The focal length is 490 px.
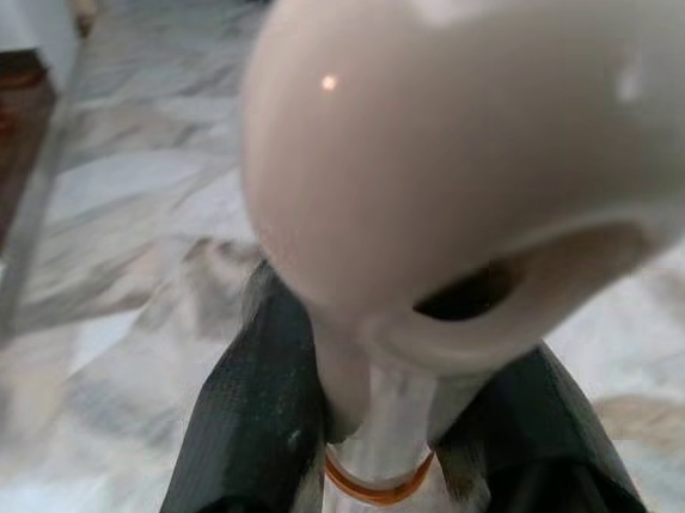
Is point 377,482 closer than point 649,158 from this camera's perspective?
No

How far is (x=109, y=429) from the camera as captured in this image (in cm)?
88.7

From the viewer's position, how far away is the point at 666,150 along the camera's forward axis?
5.3 centimetres

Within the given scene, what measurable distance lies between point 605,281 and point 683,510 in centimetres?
96.9

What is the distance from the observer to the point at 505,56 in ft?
0.160

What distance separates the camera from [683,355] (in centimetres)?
96.0

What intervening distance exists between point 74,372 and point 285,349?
1.069m

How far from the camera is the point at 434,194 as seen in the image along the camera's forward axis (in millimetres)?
51

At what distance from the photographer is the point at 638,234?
58mm

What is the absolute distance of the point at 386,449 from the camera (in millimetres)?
76

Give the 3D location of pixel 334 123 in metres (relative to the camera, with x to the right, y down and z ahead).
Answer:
(-0.001, -0.014, 0.052)

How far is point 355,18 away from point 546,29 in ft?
0.065

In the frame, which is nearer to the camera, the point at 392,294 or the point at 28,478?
the point at 392,294

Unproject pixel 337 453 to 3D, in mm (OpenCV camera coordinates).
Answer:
(-1, 33, 81)

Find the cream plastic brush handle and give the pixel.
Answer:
(479,165)

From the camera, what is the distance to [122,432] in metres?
0.883

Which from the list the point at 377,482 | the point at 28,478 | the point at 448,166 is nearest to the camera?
the point at 448,166
